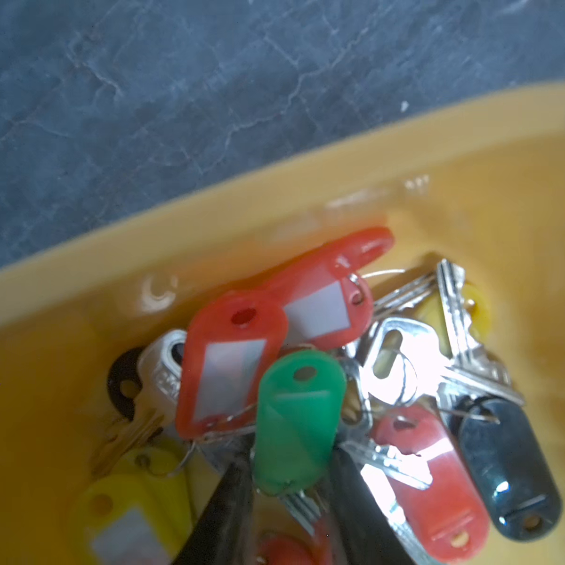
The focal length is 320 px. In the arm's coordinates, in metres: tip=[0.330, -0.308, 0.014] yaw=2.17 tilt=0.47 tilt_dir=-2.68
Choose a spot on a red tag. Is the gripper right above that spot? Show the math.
Red tag: at (328, 302)
Where the gripper would land: (290, 464)
Offset right in the image ≈ 0.009 m
Offset up in the image ≈ 0.046 m
Image right, in the arm's axes = (cos(yaw), sin(yaw)) = (cos(2.17), sin(2.17)) = (-0.564, 0.826)
Image up, in the arm's axes = (-sin(yaw), cos(yaw)) = (-0.826, -0.564)
Move = offset right × image right + offset up × image up = 0.009 × (-0.564, 0.826) + 0.046 × (-0.826, -0.564) = (-0.043, -0.019) m
New position = tip + move = (0.330, -0.308) + (-0.043, -0.019) = (0.287, -0.327) m
Length of the move = √((-0.043)² + (-0.019)²) = 0.047 m
Lined up (within 0.02 m)? 0.047 ≥ 0.02, so no
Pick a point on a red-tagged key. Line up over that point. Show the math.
Red-tagged key: at (237, 330)
Where the gripper would land: (290, 464)
Offset right in the image ≈ -0.014 m
Offset up in the image ≈ 0.040 m
Image right, in the arm's axes = (cos(yaw), sin(yaw)) = (cos(2.17), sin(2.17)) = (-0.564, 0.826)
Image up, in the arm's axes = (-sin(yaw), cos(yaw)) = (-0.826, -0.564)
Move = offset right × image right + offset up × image up = -0.014 × (-0.564, 0.826) + 0.040 × (-0.826, -0.564) = (-0.025, -0.034) m
New position = tip + move = (0.330, -0.308) + (-0.025, -0.034) = (0.305, -0.342) m
Length of the move = √((-0.025)² + (-0.034)²) = 0.042 m
Lined up before the move (within 0.02 m)? 0.042 ≥ 0.02, so no
